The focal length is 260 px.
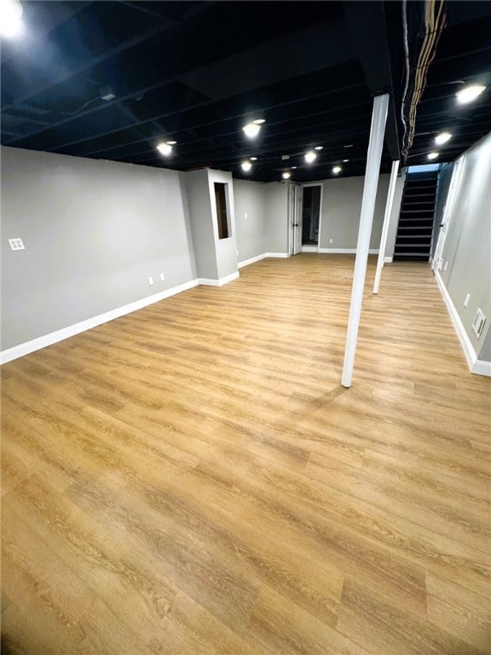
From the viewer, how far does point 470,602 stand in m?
1.00

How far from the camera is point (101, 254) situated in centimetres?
378

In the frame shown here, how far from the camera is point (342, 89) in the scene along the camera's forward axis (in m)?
1.82

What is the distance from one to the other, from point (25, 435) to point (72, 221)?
2736mm

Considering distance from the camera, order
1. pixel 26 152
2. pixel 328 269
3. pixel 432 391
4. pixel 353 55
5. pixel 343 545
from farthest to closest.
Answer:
pixel 328 269, pixel 26 152, pixel 432 391, pixel 353 55, pixel 343 545

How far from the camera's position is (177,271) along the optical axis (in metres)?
5.15

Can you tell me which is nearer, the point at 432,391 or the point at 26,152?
the point at 432,391

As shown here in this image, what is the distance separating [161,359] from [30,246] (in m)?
2.10

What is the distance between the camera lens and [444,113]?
247 cm

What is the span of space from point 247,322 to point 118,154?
2825mm

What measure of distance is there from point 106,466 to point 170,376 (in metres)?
0.97

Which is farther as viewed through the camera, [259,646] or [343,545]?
[343,545]

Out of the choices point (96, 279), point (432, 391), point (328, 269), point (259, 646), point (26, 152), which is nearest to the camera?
point (259, 646)

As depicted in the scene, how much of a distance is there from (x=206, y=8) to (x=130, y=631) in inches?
101

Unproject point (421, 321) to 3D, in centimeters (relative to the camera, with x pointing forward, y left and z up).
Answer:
(343, -237, 9)

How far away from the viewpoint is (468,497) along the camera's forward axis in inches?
53.6

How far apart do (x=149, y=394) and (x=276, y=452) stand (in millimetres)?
1241

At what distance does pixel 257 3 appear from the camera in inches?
43.1

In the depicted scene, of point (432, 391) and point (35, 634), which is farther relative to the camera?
point (432, 391)

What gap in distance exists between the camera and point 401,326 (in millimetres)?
3314

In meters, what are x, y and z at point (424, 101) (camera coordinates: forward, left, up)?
(2.22, -1.55, 1.96)

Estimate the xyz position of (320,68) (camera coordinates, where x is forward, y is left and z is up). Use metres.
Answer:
(1.55, -0.46, 1.57)

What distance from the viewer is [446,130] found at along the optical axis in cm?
307
